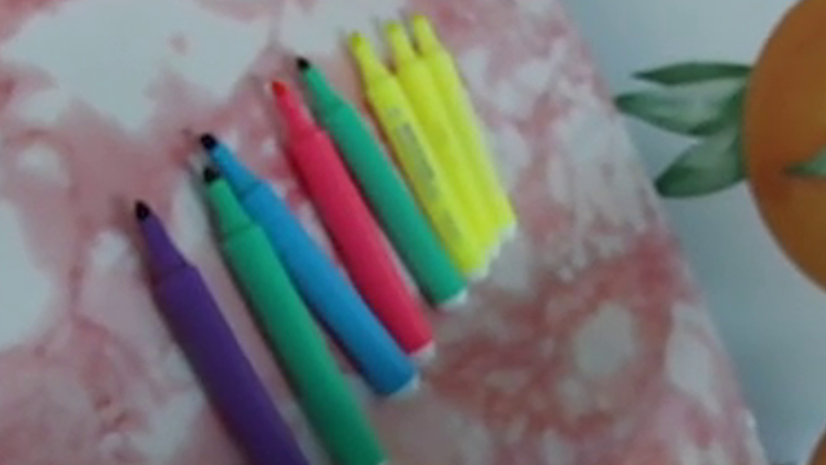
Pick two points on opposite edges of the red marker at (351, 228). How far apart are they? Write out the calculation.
Actual span ≈ 12.1 cm
Edges: (273, 83), (421, 358)
Apparent span = √((421 - 273)² + (358 - 83)²) = 312 px
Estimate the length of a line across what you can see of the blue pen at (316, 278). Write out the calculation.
Actual span ≈ 11.9 cm
Edges: (204, 135), (404, 391)
Apparent span = √((404 - 204)² + (391 - 135)²) = 325 px
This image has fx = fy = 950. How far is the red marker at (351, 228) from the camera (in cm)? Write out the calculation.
Depth = focal length × actual span / apparent span = 950 × 12.1 / 312 = 36.8 cm
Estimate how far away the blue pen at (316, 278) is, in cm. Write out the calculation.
Depth = focal length × actual span / apparent span = 950 × 11.9 / 325 = 34.8 cm
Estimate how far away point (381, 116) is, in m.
0.405
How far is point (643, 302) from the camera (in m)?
0.576
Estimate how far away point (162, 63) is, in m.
0.321
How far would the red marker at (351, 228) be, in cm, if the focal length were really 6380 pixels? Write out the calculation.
Depth = focal length × actual span / apparent span = 6380 × 12.1 / 312 = 247.4 cm
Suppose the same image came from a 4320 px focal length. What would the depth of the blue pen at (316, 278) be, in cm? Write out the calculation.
Depth = focal length × actual span / apparent span = 4320 × 11.9 / 325 = 158.2 cm
